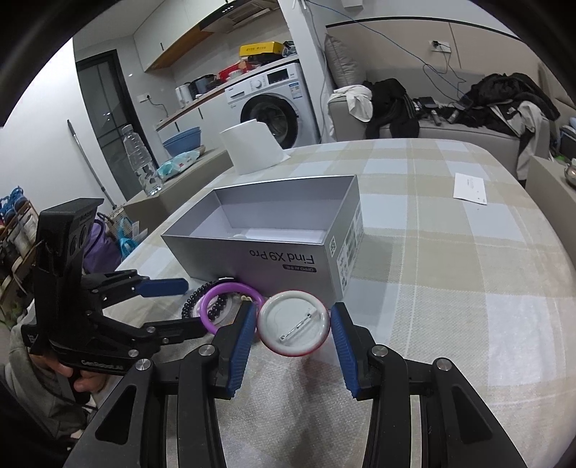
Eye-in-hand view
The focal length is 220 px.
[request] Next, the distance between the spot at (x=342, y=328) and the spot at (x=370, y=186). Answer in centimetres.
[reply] 25.4
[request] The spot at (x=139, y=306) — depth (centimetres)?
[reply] 22.6
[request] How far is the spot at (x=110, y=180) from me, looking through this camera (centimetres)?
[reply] 108.3
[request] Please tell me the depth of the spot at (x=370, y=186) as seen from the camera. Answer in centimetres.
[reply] 29.6
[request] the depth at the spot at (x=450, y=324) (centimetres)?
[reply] 12.0
